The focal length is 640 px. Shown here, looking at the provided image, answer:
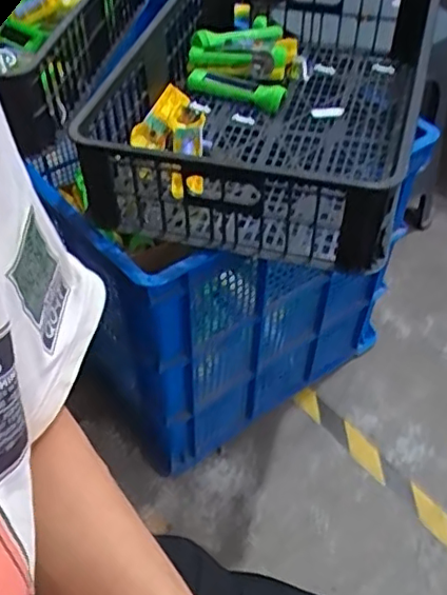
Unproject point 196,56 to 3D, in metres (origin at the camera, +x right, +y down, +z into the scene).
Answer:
(-0.046, -0.404, 1.104)

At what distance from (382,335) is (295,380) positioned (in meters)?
0.262

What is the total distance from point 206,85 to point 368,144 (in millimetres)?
292

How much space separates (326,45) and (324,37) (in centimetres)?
1.4

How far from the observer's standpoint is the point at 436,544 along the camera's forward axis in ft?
3.594

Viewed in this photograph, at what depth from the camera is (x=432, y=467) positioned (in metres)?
1.223

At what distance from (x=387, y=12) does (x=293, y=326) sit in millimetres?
538

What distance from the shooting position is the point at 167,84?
3.357 feet

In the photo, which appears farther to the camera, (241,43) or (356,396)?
(356,396)

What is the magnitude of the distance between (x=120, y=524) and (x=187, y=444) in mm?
834

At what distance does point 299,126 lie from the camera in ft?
3.319

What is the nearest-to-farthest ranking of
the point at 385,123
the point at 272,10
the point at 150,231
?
the point at 150,231, the point at 385,123, the point at 272,10

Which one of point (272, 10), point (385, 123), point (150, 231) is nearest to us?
point (150, 231)

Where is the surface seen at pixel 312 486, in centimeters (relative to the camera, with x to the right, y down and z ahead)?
(16.4, 34.6, 116.0)

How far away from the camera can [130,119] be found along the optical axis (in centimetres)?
93.1

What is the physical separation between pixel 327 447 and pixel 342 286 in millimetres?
308

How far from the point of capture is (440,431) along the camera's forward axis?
4.068 ft

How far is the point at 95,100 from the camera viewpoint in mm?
853

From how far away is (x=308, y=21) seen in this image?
115.8 cm

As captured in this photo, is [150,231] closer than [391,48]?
Yes

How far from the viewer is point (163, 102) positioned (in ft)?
3.304

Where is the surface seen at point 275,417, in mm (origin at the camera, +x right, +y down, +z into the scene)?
(102, 235, 1240)
